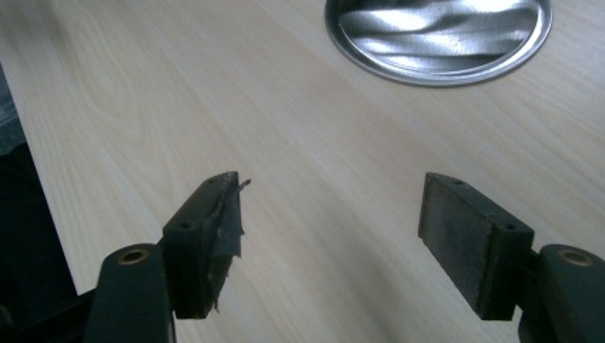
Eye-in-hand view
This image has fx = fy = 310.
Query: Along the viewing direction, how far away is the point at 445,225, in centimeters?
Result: Approximately 8.5 cm.
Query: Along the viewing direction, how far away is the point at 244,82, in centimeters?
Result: Approximately 20.8 cm.
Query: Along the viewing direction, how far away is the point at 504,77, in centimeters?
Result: Approximately 18.2 cm.
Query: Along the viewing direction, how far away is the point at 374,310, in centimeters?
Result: Approximately 13.8 cm.
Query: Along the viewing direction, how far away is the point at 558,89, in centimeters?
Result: Approximately 17.4 cm.
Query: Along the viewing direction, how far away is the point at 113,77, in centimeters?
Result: Approximately 22.7 cm.
